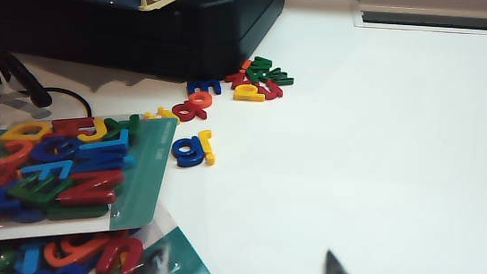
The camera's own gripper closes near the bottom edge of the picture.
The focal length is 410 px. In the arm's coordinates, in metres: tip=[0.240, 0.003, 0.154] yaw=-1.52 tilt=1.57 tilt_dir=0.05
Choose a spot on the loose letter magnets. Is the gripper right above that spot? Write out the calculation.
Loose letter magnets: pixel (235, 89)
Where the gripper would land: below the picture
Offset right in the picture ≈ -0.040 m
Offset up in the picture ≈ 0.307 m
Picture right, in the arm's axes = (cos(yaw), sin(yaw)) = (cos(-1.52), sin(-1.52)) = (0.051, -0.999)
Picture up, in the arm's axes = (-sin(yaw), cos(yaw)) = (0.999, 0.051)
Move = offset right × picture right + offset up × picture up = -0.040 × (0.051, -0.999) + 0.307 × (0.999, 0.051) = (0.305, 0.056) m
New position = tip + move = (0.240, 0.003) + (0.305, 0.056) = (0.545, 0.059) m
Distance to move = √(0.305² + 0.056²) = 0.310 m
Lined up (within 0.02 m)? 0.310 ≥ 0.02, so no
